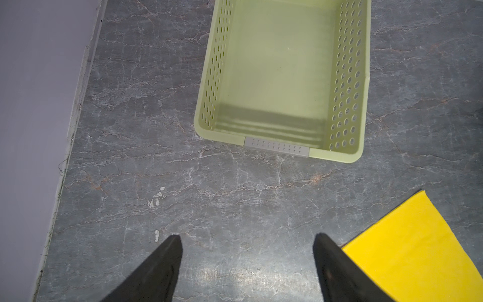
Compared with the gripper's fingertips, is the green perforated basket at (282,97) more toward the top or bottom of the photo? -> Top.
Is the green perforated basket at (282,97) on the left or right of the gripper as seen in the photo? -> Right.
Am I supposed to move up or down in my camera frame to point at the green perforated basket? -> Up.
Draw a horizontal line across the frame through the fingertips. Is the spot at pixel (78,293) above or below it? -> Below.
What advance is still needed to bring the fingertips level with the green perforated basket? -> About 24.2 cm.
